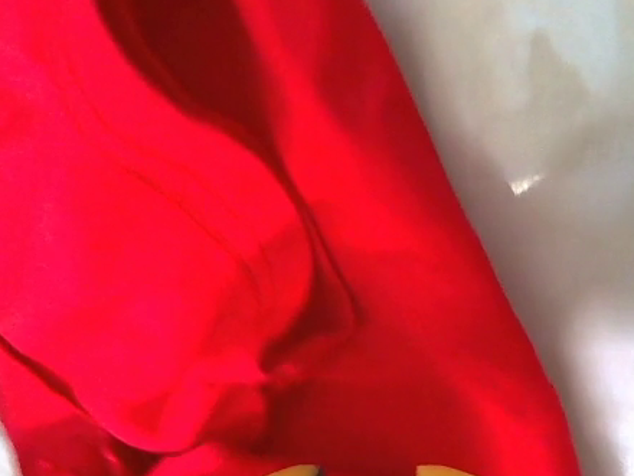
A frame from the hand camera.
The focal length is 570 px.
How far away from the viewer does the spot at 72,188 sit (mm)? 147
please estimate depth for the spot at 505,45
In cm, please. 9.3
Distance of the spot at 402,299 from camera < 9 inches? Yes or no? Yes.
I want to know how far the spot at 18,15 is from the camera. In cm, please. 13.7
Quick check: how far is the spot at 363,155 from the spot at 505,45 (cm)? 3.0
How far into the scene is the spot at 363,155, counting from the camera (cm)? 10.3
